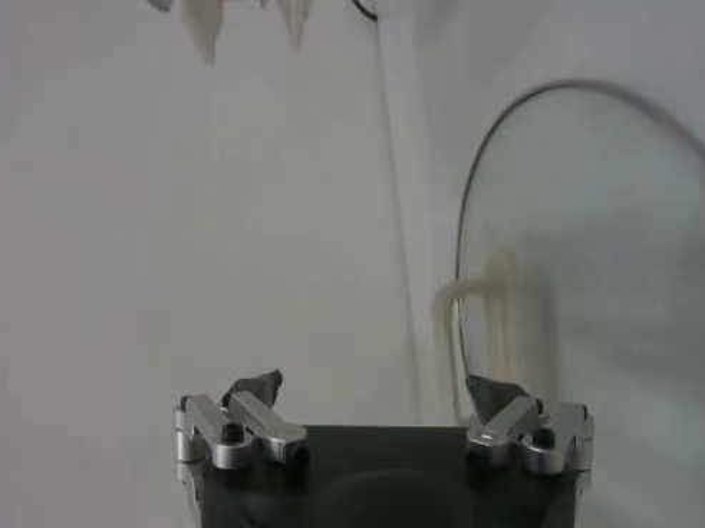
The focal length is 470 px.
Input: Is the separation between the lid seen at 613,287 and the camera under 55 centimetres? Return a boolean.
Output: True
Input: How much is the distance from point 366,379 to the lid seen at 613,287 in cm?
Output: About 41.4 centimetres
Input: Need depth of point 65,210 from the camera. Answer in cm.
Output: About 56.0 centimetres
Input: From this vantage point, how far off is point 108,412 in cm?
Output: About 56.8 centimetres
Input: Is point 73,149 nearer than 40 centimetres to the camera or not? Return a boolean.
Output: False
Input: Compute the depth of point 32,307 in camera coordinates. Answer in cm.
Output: About 55.6 centimetres
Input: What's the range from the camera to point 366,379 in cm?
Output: About 60.4 centimetres
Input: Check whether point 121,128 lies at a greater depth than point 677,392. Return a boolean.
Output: True
